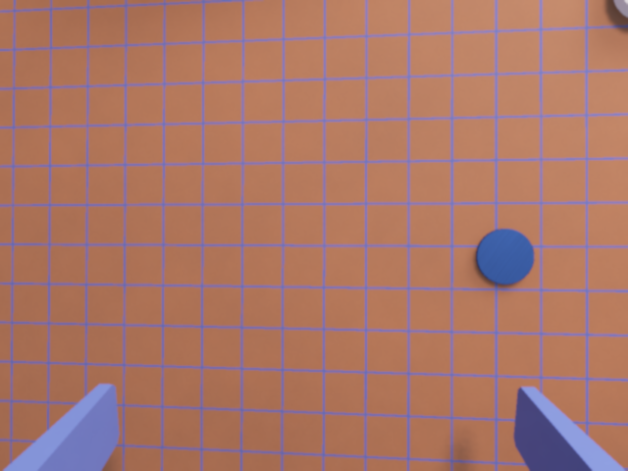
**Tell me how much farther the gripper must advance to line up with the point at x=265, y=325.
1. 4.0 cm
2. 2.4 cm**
1

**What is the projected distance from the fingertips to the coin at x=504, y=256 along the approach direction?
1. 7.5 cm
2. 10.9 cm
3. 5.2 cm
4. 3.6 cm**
4

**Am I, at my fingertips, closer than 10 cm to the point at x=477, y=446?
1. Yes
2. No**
1

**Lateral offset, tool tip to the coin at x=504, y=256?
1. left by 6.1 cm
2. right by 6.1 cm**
2

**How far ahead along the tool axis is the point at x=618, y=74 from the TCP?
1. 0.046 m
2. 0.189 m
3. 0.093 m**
1

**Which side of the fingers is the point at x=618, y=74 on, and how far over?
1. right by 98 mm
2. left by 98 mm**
1

